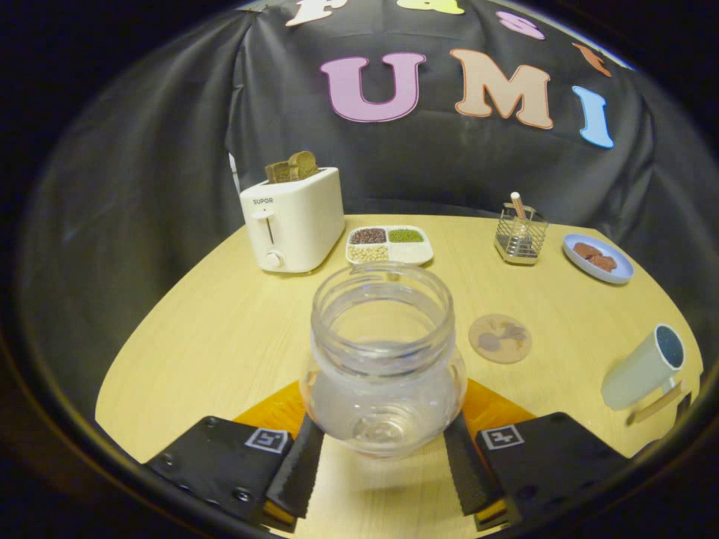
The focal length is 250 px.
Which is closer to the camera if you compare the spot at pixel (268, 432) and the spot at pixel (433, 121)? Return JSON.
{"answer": "spot at pixel (268, 432)"}

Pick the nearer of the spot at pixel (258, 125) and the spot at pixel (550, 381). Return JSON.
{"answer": "spot at pixel (550, 381)"}

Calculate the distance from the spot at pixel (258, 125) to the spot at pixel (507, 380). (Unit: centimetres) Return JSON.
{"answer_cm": 91.1}

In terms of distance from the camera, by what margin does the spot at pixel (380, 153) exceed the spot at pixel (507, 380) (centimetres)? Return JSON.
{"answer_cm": 43.6}

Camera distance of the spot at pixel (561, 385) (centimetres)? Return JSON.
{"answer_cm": 17.2}

